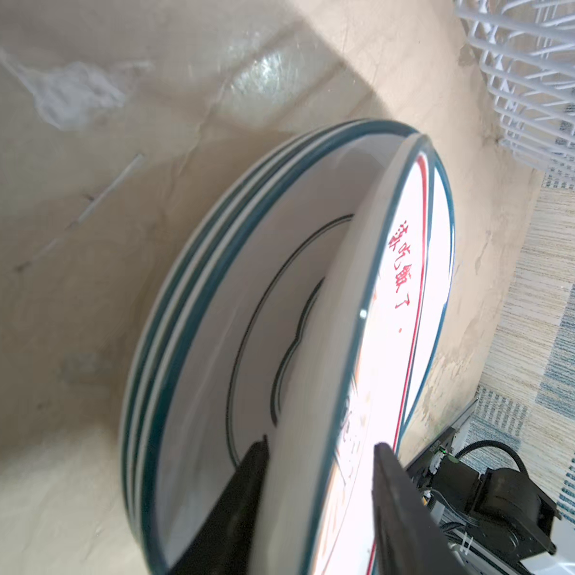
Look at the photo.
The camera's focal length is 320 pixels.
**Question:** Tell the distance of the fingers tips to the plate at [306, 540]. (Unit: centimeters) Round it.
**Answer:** About 3 cm.

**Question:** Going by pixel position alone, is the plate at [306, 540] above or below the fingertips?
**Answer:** Below.

